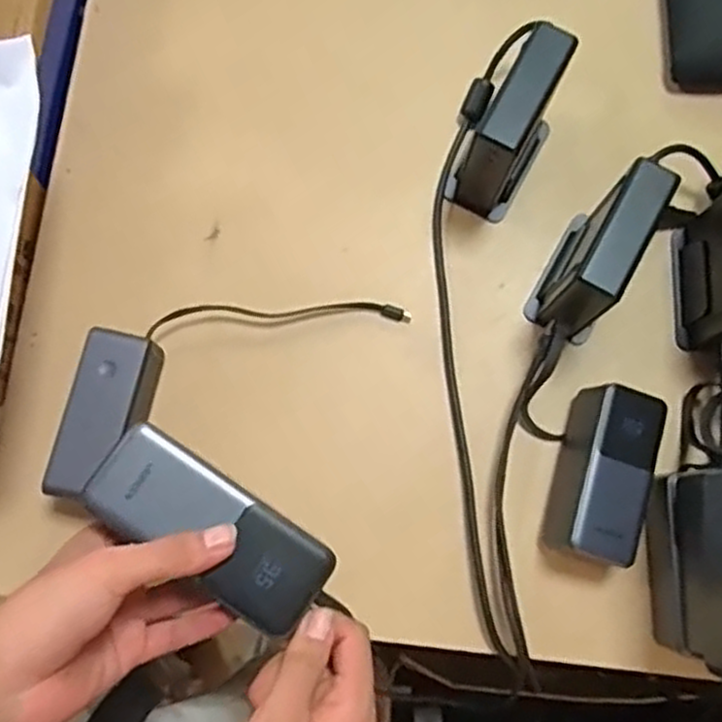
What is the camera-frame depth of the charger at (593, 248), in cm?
58.4
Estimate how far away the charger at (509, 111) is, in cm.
60.2
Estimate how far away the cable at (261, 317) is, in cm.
61.4
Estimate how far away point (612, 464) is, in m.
0.554
